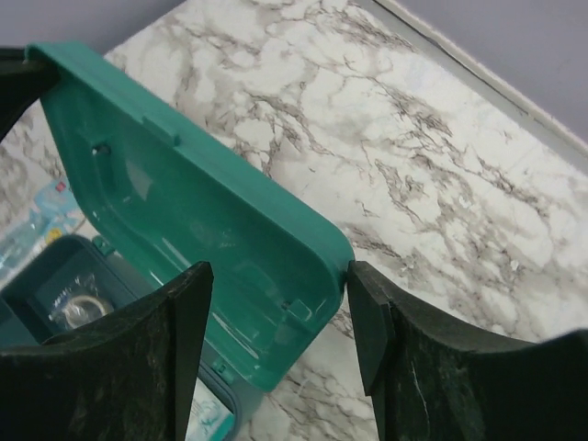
The distance between the lens and the lid is 0.24 metres.
To grasp the lid, the jaws have to slide left.
